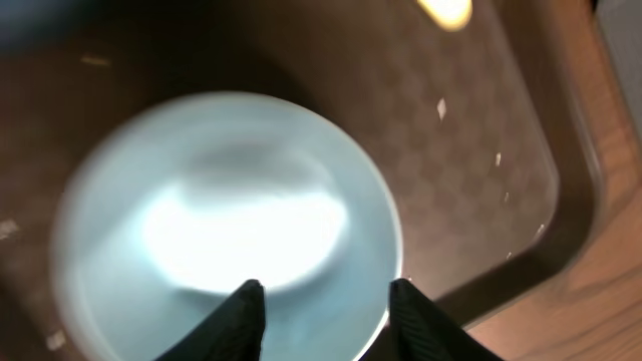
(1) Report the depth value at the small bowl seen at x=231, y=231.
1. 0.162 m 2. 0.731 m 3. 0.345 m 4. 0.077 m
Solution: 1. 0.162 m
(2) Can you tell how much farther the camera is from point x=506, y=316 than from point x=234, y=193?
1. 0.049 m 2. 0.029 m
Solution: 2. 0.029 m
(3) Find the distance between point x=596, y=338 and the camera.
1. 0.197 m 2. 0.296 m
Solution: 1. 0.197 m
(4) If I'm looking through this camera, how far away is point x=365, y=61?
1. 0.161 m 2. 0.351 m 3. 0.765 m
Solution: 1. 0.161 m
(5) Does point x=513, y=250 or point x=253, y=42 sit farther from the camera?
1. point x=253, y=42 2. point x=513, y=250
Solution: 2. point x=513, y=250
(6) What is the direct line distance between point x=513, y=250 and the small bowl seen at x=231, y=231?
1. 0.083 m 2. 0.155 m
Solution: 2. 0.155 m
